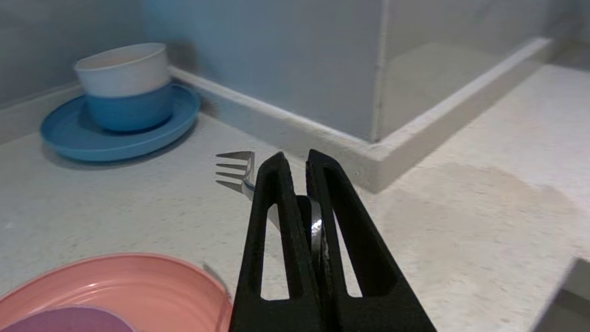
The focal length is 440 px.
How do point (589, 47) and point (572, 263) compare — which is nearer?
point (572, 263)

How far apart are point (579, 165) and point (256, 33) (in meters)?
0.41

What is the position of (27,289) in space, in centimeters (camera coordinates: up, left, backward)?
(-9.5, 20.7, -31.9)

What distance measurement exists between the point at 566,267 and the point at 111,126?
524mm

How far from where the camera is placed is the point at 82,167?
514mm

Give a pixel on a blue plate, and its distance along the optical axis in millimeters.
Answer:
[63,142], 545 millimeters

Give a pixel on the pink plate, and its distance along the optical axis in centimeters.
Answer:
(163, 287), 34.3 centimeters

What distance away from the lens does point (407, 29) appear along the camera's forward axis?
43.1 cm

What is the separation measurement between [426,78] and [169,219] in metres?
0.32

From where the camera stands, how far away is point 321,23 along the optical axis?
45.2 cm

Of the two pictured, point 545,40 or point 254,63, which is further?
point 545,40

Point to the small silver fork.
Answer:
(237, 171)

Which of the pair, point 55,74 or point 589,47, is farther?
point 589,47

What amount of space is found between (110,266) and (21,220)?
151 mm

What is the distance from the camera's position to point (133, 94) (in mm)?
539

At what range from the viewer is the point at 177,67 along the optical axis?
701 millimetres

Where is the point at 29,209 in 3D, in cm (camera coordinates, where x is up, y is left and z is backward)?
(-4.6, 28.3, -44.3)

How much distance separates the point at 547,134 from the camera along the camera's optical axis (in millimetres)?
588

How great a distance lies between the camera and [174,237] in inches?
15.98

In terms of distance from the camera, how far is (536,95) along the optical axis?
0.70m
